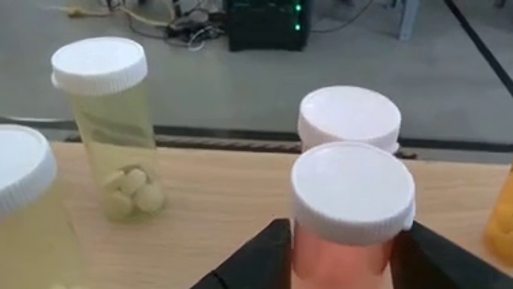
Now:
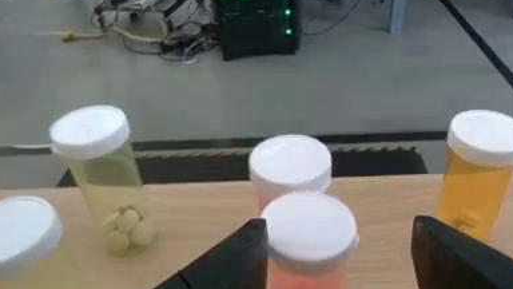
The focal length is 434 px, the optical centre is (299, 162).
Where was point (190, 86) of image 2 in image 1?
[193, 73]
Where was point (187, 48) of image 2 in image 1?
[194, 35]
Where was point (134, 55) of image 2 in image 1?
[139, 37]
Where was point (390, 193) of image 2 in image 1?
[434, 180]
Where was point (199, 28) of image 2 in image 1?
[207, 16]
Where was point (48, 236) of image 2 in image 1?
[38, 174]
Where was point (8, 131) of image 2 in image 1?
[4, 102]
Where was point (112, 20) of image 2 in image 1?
[120, 0]
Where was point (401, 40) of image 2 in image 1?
[409, 47]
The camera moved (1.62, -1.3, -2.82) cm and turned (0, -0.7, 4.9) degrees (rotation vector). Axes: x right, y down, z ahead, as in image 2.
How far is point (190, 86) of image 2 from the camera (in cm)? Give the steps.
Match in image 1: (193, 73)
Lens distortion: small
Without the rotation = (193, 73) rotated by (0, 0.7, -4.9) degrees = (191, 82)
Parallax in y = 82 - 86 = -4 px, too small to triangulate
Depth ≈ 229.1 cm
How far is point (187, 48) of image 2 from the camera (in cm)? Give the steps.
Match in image 1: (194, 35)
Lens distortion: small
Without the rotation = (194, 35) rotated by (0, 0.7, -4.9) degrees = (189, 45)
Parallax in y = 45 - 48 = -3 px, too small to triangulate
Depth ≈ 262.2 cm
